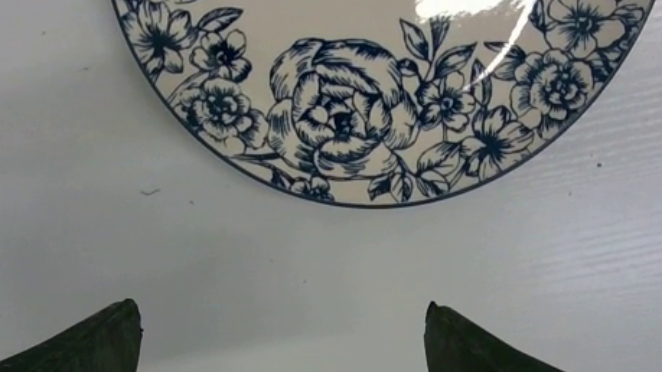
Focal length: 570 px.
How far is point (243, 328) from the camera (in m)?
0.294
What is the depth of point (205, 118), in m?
0.240
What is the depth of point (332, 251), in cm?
27.7
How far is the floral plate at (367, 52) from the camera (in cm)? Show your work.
Real span ≈ 19.6 cm
Edge pixels: (133, 54), (625, 54)
Apparent span = 625 - 133 = 492 px
Depth = focal length * real span / apparent span = 570 * 19.6 / 492 = 22.7 cm
